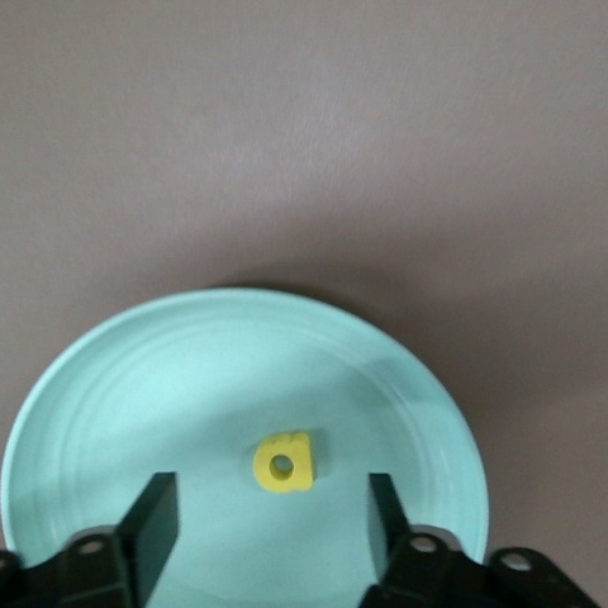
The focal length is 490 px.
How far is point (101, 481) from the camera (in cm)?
21.7
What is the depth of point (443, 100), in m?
0.185
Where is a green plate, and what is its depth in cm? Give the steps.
Pixel: (179, 385)
Edges: (6, 448), (476, 448)
Span in pixels = 476 − 6 = 470 px
Actual span ≈ 18.4 cm
Distance from the camera = focal length × actual span ÷ span in pixels = 490 × 18.4 ÷ 470 = 19.2 cm
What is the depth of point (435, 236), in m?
0.197
